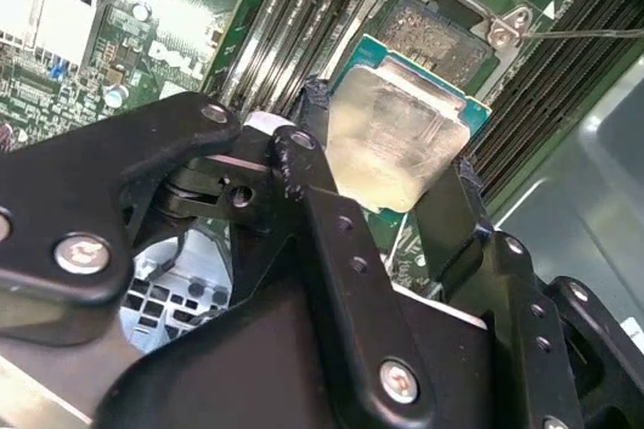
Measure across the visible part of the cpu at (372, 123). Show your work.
Real span ≈ 4.2 cm
Endpoints: (330, 97), (444, 168)
Span in pixels = √((444 − 330)² + (168 − 97)²) = 134 px
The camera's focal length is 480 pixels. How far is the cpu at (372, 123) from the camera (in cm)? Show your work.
Distance from the camera = focal length × real span / span in pixels = 480 × 4.2 / 134 = 15.0 cm
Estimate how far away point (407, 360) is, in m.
0.065
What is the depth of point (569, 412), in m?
0.072
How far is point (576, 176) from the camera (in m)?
0.238
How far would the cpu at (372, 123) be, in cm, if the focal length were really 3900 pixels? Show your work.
Distance from the camera = focal length × real span / span in pixels = 3900 × 4.2 / 134 = 122.2 cm
